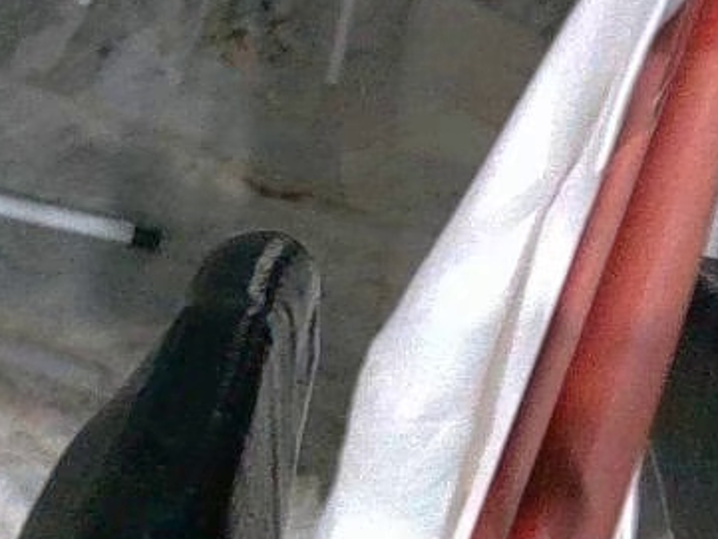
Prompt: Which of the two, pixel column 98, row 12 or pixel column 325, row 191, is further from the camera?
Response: pixel column 98, row 12

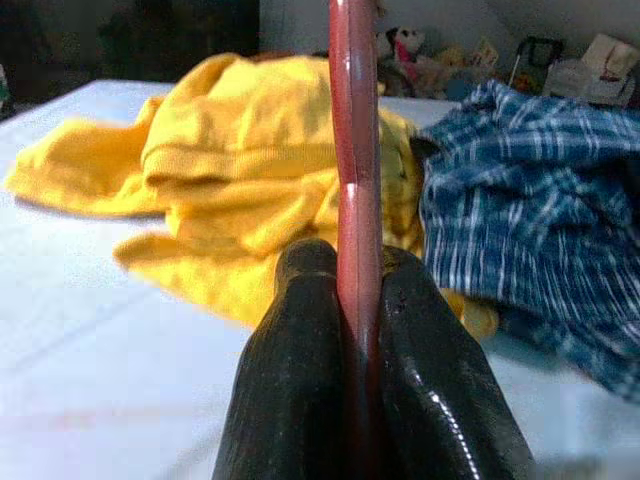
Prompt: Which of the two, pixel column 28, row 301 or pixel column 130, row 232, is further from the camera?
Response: pixel column 130, row 232

